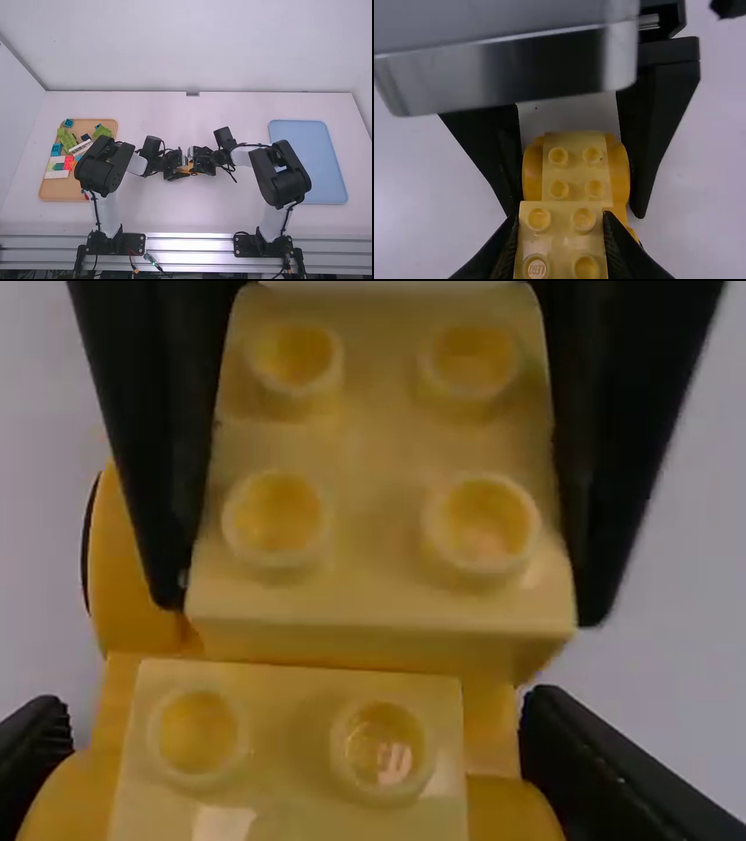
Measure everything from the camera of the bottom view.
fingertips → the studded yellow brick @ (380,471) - 47 mm.
